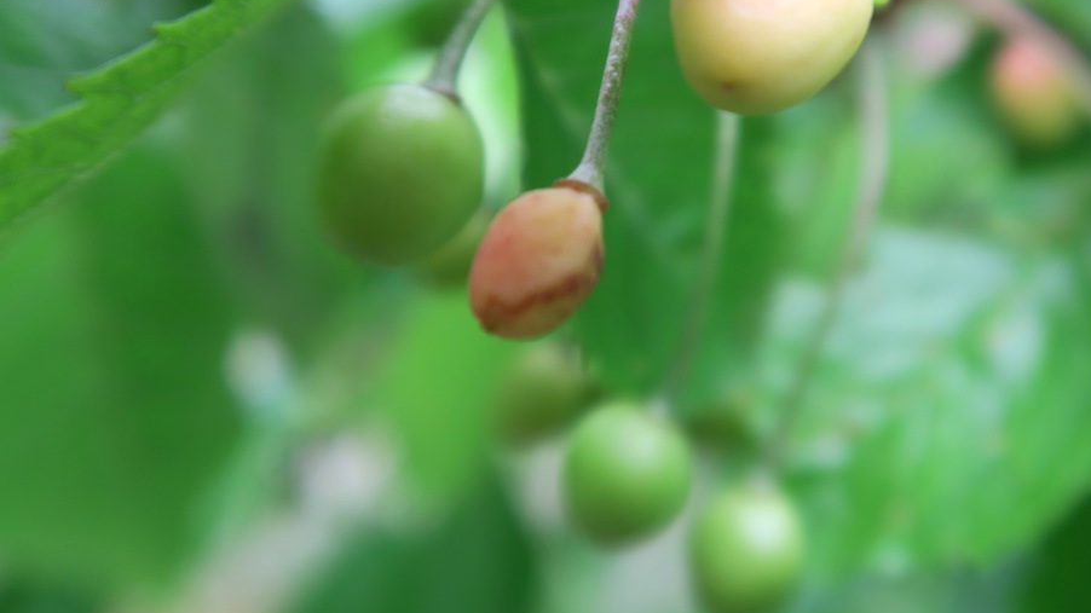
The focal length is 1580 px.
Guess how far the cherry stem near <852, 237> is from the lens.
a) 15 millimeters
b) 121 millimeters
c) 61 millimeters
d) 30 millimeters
b
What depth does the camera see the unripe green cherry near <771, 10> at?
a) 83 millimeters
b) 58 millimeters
a
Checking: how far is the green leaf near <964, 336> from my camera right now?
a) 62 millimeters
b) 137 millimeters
b
